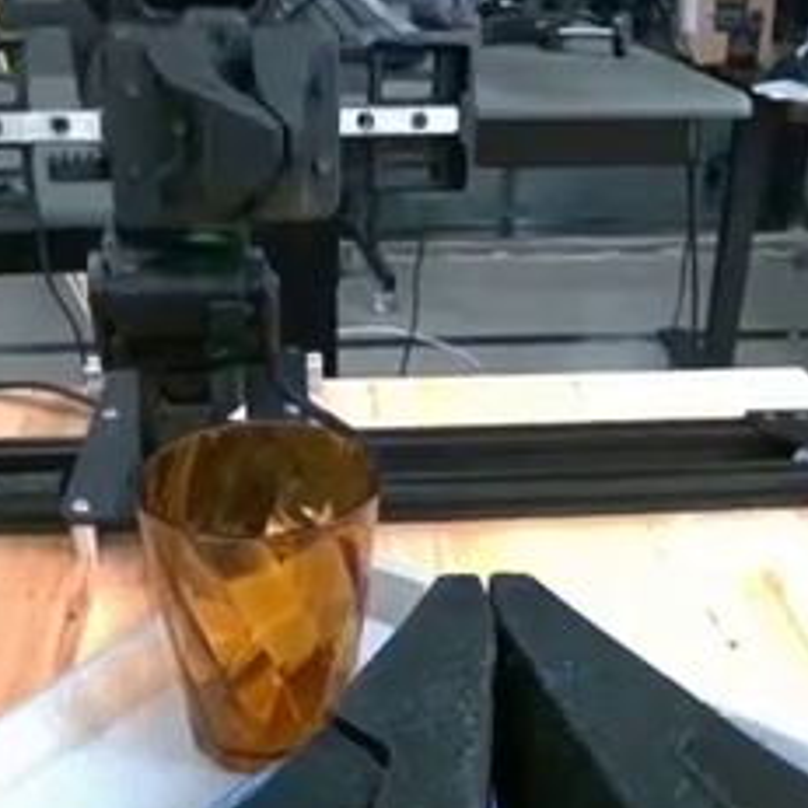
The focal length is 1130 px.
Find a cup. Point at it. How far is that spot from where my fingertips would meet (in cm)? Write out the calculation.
Where the fingertips would meet: pixel (501, 613), depth ≈ 10.9 cm
Cup: pixel (264, 491), depth ≈ 44.3 cm
Ahead = object depth − fingertip depth = 44.3 − 10.9 = 33.4 cm
Right of the fingertips ≈ -6.0 cm
Down from the fingertips ≈ 0.9 cm
Straight-line distance = √(ahead² + right² + down²) = √(33.4² + (-6.0)² + 0.9²) = 33.9 cm
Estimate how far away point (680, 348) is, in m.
2.901
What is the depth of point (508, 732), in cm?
8.6
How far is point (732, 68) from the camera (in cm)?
239.5
